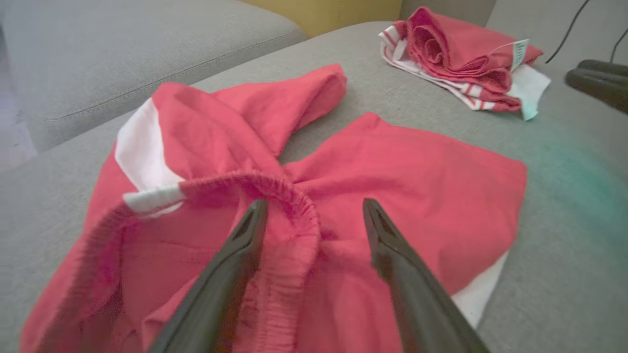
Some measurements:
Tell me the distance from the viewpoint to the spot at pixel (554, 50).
It's roughly 27.5 inches from the lens.
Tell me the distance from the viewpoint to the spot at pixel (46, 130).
It's roughly 12.9 inches from the lens.
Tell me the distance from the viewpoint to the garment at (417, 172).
It's roughly 5.7 inches from the lens.
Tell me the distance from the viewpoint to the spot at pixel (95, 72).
It's roughly 14.2 inches from the lens.
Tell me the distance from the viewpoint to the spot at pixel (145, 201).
It's roughly 3.9 inches from the lens.
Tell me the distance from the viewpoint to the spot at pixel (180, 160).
It's roughly 5.0 inches from the lens.
